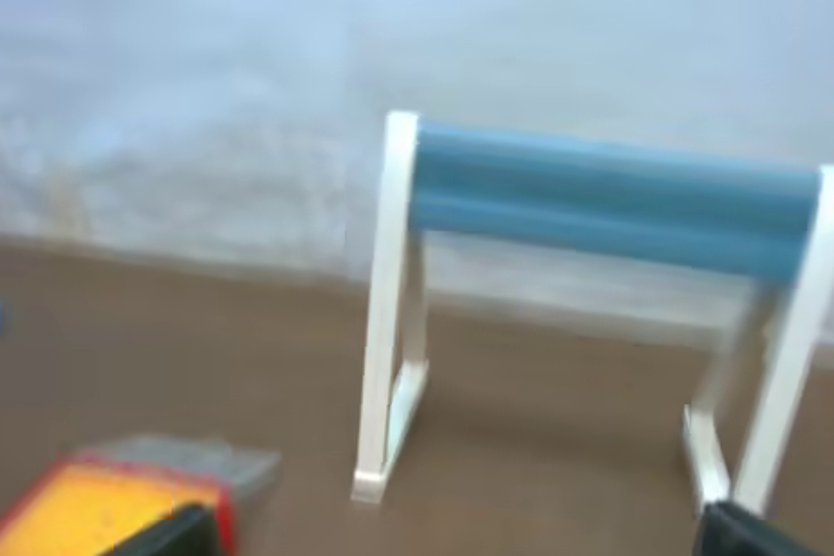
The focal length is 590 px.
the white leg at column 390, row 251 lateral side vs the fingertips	left
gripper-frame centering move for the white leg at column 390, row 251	0.053 metres left, 0.078 metres down
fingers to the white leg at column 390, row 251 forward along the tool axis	0.321 metres
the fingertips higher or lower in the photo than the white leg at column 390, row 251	lower
